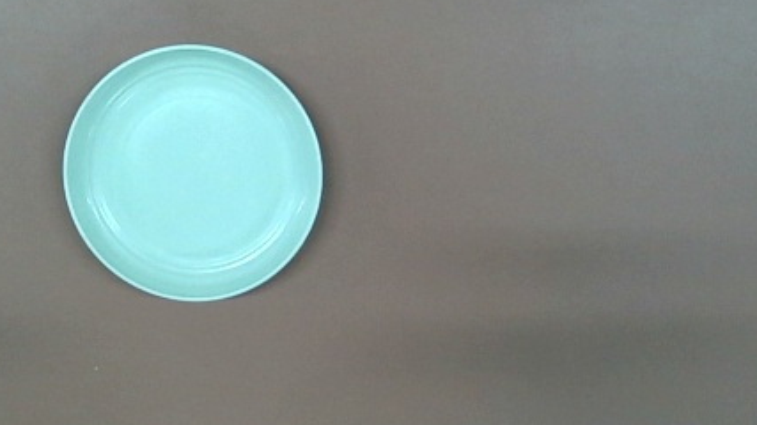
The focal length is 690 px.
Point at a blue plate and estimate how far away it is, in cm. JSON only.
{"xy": [194, 156], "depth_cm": 54.5}
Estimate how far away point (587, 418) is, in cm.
59.6
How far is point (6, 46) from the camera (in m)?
0.532
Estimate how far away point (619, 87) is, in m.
0.539
